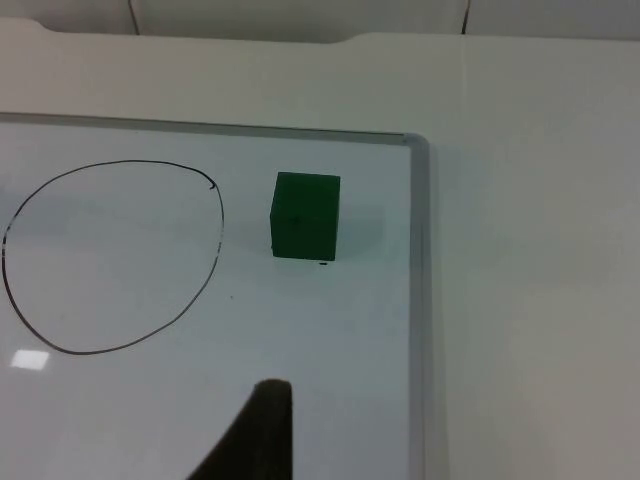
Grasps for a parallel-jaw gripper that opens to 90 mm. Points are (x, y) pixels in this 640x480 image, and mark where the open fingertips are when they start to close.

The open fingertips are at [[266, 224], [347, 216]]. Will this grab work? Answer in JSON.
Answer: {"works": true}

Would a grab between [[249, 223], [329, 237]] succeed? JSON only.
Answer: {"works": false, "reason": "finger_hits_object"}

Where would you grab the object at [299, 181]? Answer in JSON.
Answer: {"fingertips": [[262, 219], [352, 224]]}

